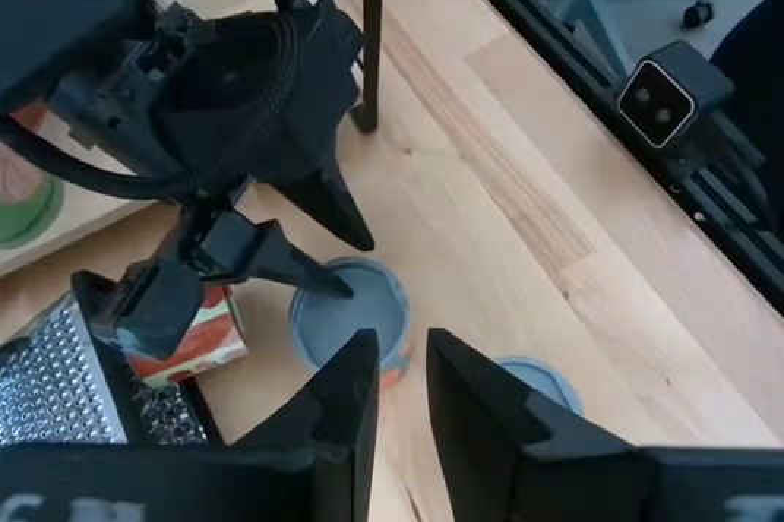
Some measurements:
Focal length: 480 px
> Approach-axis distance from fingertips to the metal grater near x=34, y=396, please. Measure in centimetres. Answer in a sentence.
Along the tool axis, the metal grater near x=34, y=396 sits beyond the tool tip by 10.9 centimetres.
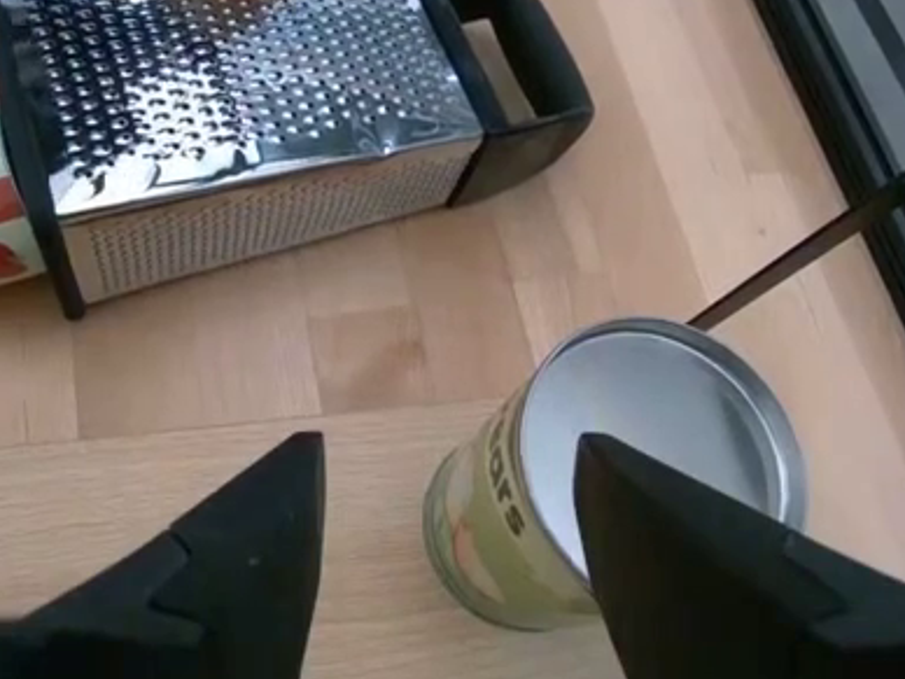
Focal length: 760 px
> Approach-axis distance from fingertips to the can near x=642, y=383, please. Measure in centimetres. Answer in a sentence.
Along the tool axis, the can near x=642, y=383 sits beyond the tool tip by 6.4 centimetres.
